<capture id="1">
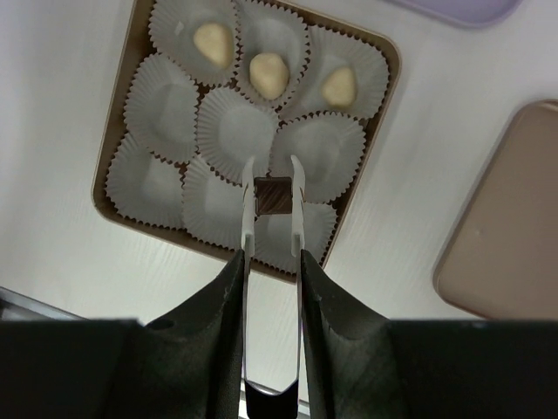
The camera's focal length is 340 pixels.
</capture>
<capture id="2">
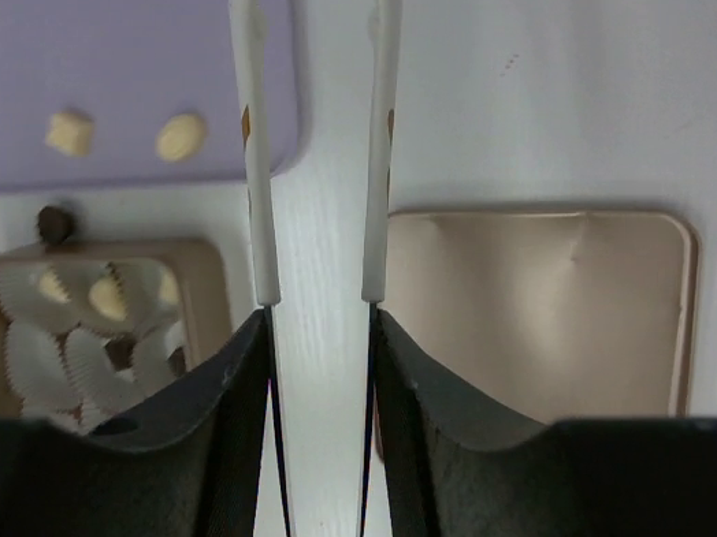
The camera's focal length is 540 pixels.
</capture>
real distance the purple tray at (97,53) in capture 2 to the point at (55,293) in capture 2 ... 18 centimeters
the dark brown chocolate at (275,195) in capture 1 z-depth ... 17 centimeters
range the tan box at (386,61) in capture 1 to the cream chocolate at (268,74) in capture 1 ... 9 centimeters
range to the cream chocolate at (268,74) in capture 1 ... 26 centimeters
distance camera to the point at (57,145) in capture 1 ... 30 centimeters
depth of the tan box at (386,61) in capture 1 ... 25 centimeters
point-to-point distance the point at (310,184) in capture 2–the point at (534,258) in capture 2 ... 15 centimeters
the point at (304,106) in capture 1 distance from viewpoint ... 27 centimeters
